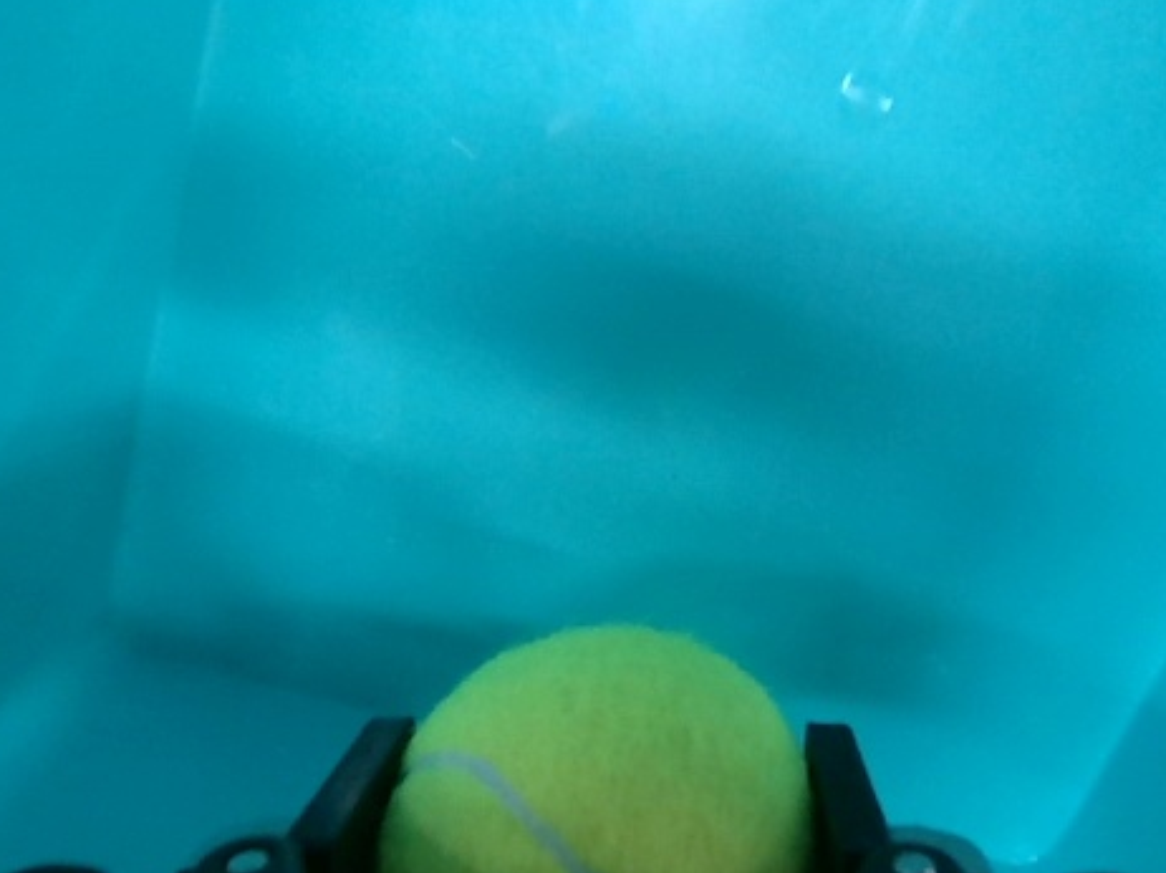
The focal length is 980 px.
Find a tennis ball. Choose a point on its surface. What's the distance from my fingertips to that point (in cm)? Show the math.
Where the fingertips would meet: at (615, 770), depth ≈ 16.4 cm
Tennis ball: at (599, 833), depth ≈ 12.2 cm
Forward = object depth − fingertip depth = 12.2 − 16.4 = -4.2 cm
Right of the fingertips ≈ 0.1 cm
Down from the fingertips ≈ -0.7 cm
Straight-line distance = √(forward² + right² + down²) = √((-4.2)² + 0.1² + (-0.7)²) = 4.3 cm
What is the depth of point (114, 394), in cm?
17.7
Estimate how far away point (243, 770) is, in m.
0.192
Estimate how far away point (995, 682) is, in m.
0.219
